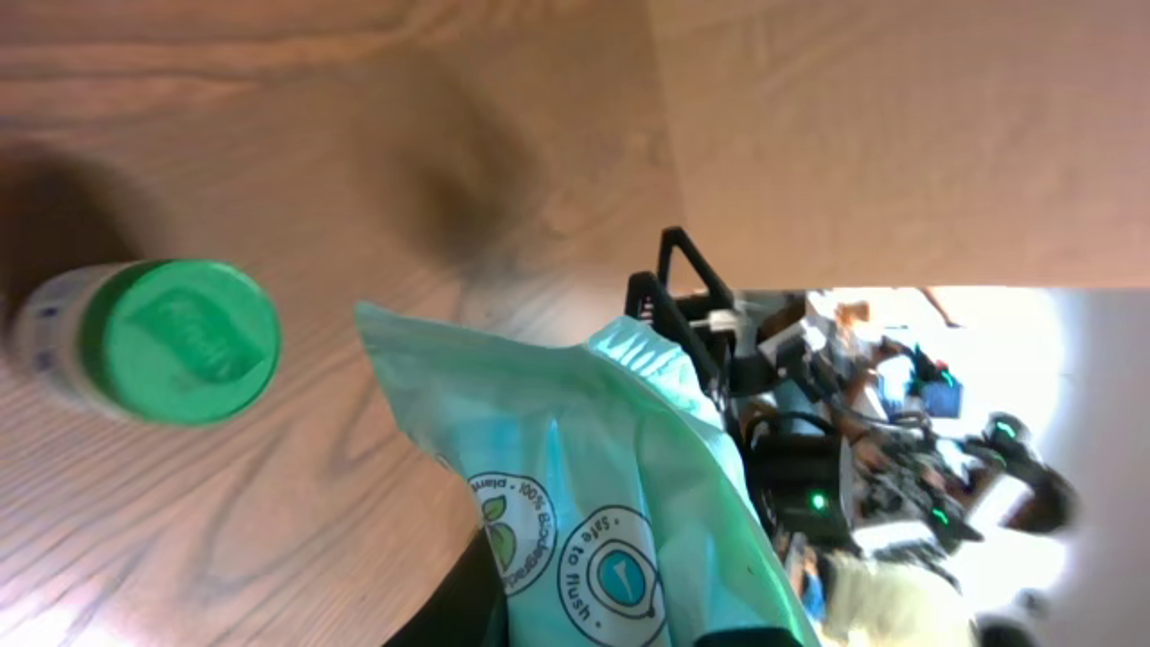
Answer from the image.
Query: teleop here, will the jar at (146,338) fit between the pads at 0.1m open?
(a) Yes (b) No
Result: (a) Yes
